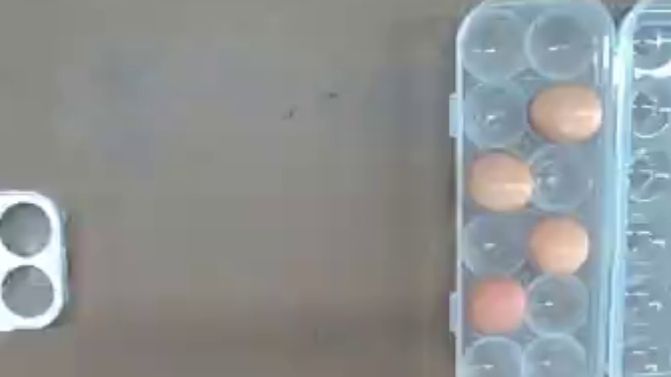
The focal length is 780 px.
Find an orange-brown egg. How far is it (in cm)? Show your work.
Position in the image: (558, 240)
Edges: (528, 246), (588, 246)
Size in pixels = 588 - 528 = 60 px
Actual size: about 4.1 cm
Distance = focal length * actual size / size in pixels = 780 * 4.1 / 60 = 53.3 cm
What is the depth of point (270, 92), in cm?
57.3
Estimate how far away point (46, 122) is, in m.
0.579
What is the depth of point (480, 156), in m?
0.556
